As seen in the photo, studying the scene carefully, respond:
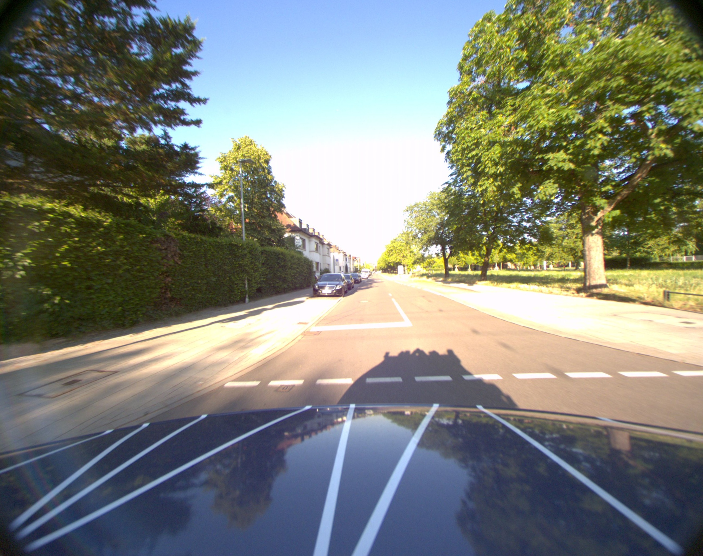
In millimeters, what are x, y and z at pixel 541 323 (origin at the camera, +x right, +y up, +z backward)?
(5024, -1130, -6574)

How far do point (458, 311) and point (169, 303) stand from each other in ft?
32.2

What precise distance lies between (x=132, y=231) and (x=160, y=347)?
10.4ft

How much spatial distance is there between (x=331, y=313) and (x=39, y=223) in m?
8.21

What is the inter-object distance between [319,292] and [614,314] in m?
12.2

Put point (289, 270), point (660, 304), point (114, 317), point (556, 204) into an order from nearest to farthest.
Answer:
point (114, 317) < point (660, 304) < point (556, 204) < point (289, 270)

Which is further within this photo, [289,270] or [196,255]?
[289,270]

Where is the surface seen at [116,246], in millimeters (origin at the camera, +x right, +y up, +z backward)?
(-5655, 825, -5905)

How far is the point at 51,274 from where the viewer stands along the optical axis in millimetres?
4761

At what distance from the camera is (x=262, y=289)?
14145 millimetres

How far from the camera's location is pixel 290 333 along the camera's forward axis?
23.4 ft

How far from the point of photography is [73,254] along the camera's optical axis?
5048 mm

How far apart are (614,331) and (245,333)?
898 cm

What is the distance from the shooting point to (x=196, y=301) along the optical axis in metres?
8.78

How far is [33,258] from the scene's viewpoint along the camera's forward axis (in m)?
4.53

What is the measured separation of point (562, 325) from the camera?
20.3ft

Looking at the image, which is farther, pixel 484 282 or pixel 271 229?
pixel 271 229

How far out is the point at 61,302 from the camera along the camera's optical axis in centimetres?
502

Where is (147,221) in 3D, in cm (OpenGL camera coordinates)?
(-775, 222, -929)

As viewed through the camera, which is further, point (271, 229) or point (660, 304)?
point (271, 229)

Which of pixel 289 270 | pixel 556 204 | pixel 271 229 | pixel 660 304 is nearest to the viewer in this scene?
pixel 660 304

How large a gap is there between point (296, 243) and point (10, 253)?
2764cm

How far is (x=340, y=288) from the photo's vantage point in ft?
49.1
